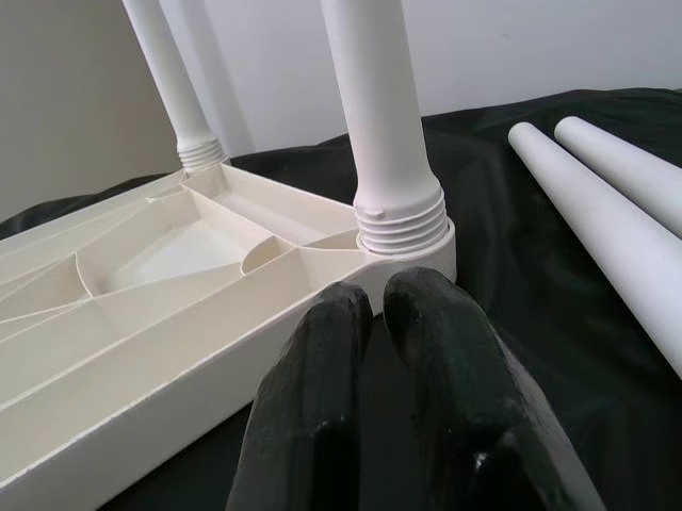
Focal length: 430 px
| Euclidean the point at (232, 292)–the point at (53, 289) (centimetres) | 16.1 |
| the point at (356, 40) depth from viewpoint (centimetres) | 16.5 |
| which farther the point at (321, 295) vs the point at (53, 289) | point at (53, 289) |
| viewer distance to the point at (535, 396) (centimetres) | 6.1 |
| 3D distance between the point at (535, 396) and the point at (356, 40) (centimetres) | 14.6 |
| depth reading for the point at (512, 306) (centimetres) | 20.8 |
